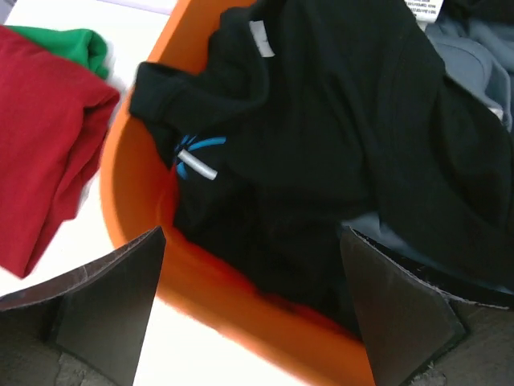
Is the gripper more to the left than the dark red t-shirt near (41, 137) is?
no

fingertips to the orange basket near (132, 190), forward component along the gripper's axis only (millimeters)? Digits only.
36

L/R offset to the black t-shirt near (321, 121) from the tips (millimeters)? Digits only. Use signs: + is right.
39

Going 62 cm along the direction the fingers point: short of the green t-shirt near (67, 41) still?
no

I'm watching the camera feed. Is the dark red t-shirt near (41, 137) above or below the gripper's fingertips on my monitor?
above

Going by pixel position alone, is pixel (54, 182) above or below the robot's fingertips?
above

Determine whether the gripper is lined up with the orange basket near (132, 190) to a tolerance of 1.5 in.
no

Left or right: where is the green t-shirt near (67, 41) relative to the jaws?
left

